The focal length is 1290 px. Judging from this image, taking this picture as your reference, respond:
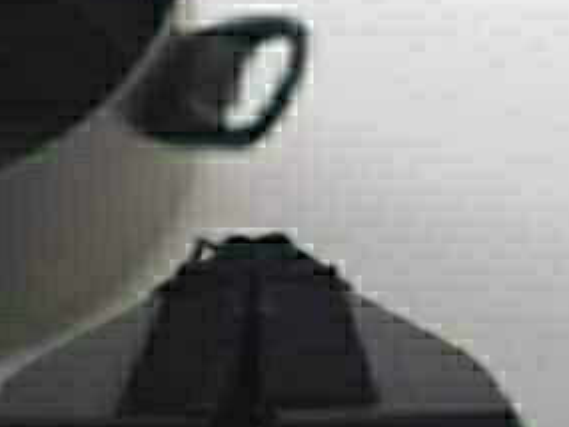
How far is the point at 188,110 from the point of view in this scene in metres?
0.525

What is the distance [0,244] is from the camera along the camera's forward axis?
50.9 centimetres

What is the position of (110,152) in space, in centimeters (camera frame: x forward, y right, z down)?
(51.7, -7.0, -2.5)

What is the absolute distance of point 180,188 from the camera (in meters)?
0.609

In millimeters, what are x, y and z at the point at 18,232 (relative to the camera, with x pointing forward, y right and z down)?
(508, -105, 7)

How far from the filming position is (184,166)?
60.2cm

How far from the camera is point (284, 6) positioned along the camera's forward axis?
711mm

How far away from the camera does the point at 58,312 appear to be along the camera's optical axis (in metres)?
0.570

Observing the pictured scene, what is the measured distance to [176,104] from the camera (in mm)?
526

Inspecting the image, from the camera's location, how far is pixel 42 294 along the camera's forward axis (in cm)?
55.2

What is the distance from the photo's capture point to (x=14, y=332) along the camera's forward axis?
566mm
